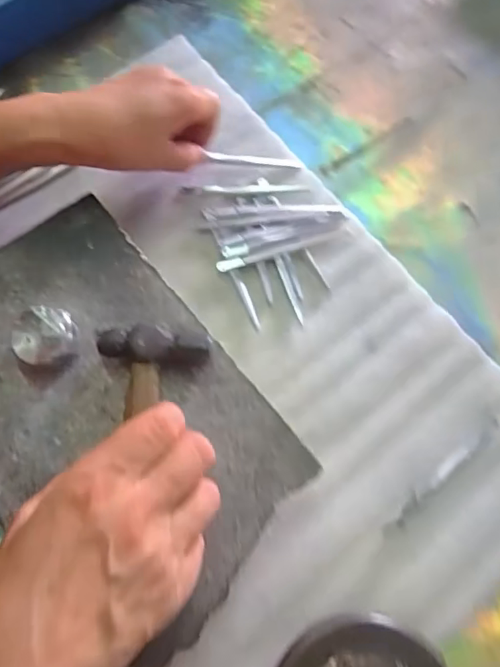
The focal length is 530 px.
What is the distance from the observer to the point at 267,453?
1.027 feet

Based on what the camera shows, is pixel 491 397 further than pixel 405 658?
Yes

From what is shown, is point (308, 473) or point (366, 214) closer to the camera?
point (308, 473)

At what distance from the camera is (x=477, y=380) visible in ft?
1.278

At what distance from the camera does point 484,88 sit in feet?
1.532

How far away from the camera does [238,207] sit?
40.0 centimetres

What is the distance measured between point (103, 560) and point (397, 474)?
207 mm

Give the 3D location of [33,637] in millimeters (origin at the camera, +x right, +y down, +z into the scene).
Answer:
(-84, 113, 221)

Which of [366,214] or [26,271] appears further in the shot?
[366,214]

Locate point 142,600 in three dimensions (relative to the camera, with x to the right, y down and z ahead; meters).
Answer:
(-0.046, 0.108, 0.241)

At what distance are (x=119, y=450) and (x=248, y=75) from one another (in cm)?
35.0

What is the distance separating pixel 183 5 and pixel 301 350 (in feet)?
1.159

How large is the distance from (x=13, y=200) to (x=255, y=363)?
9.02 inches

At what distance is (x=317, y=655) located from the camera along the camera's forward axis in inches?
13.40

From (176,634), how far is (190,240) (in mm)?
244

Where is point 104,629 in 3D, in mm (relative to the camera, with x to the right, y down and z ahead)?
(-59, 115, 232)

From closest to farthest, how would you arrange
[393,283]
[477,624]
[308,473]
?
[308,473], [477,624], [393,283]

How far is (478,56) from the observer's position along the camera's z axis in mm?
478

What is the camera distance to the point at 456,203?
429 mm

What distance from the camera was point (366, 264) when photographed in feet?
1.318

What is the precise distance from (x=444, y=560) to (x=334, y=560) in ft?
0.224

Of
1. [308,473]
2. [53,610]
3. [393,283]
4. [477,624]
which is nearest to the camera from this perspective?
[53,610]

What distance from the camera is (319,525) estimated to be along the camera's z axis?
0.360 m
